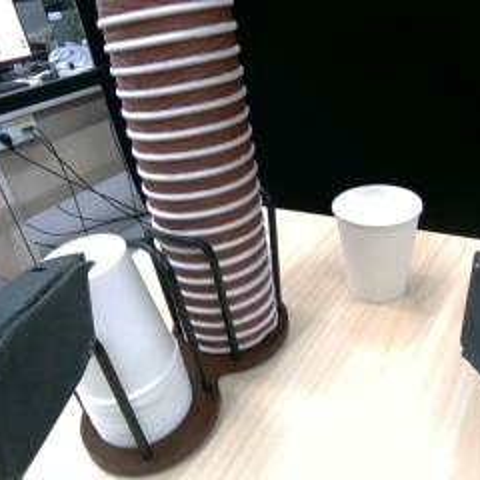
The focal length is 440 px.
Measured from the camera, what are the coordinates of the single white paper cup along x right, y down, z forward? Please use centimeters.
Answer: [11.0, 0.0, 35.9]
